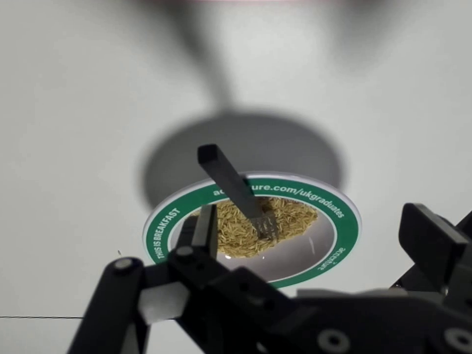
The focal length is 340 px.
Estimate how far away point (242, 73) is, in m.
0.20
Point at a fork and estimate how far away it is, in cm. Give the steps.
Location: (240, 194)
Opposite edges: (229, 199), (248, 184)
Apparent span = sqrt((248 - 229)^2 + (199 - 184)^2) = 24 px
True span: about 1.3 cm
Distance = focal length * true span / apparent span = 340 * 1.3 / 24 = 18.4 cm
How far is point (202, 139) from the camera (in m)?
0.24
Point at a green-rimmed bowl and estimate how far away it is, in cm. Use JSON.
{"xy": [348, 223], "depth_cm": 24.4}
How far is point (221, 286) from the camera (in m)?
0.09
